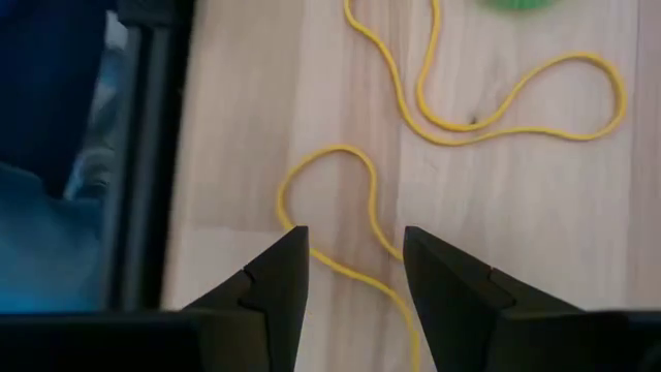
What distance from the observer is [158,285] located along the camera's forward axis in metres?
0.139

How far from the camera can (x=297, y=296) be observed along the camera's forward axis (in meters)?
0.085

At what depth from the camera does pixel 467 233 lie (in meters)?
0.135

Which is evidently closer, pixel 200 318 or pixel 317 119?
pixel 200 318

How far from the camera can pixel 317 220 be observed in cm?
13.8

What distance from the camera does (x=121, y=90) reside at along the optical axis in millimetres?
143

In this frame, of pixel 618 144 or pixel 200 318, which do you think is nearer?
pixel 200 318

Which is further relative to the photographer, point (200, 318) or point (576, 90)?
point (576, 90)

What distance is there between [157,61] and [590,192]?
18.6 cm

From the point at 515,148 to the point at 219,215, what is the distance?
0.411 feet

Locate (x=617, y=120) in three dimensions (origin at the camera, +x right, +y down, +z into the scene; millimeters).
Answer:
(116, -26, 133)

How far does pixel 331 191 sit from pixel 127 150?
3.44 inches

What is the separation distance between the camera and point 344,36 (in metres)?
0.142

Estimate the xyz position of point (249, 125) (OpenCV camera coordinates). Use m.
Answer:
(-0.034, -0.025, 0.142)

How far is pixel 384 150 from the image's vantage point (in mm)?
138

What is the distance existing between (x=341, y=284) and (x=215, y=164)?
7.2 cm

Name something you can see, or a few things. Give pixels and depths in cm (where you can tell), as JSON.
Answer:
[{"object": "yellow cord", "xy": [372, 196]}, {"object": "black frame rail", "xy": [145, 155], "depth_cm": 13.7}]

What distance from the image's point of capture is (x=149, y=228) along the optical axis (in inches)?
5.34
